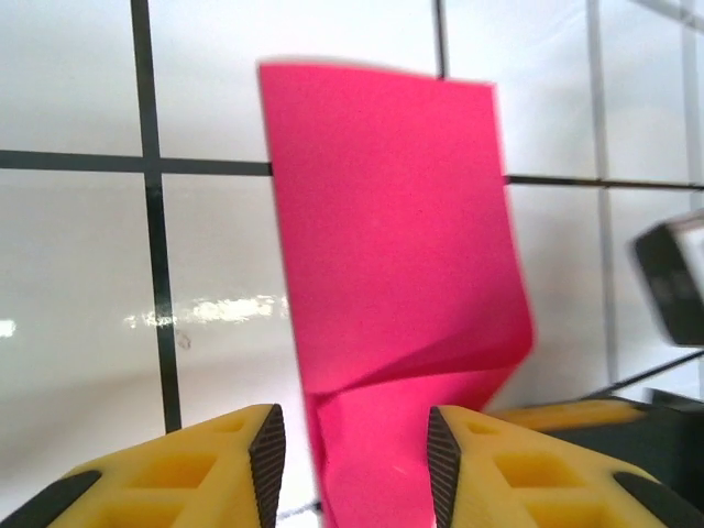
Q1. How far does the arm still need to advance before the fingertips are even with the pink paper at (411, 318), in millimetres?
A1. About 57 millimetres.

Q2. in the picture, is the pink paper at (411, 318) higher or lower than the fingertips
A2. Higher.

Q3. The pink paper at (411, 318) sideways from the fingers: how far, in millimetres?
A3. 19 millimetres to the right.

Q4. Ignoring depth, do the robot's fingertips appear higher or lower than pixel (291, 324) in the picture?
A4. Lower.

